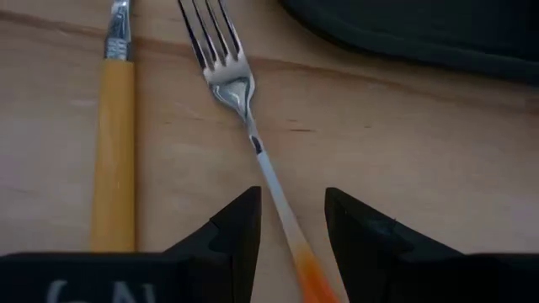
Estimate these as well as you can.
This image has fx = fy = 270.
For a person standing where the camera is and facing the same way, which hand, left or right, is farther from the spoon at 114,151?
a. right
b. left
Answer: a.
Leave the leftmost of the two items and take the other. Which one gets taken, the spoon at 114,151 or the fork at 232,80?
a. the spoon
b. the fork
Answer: b.
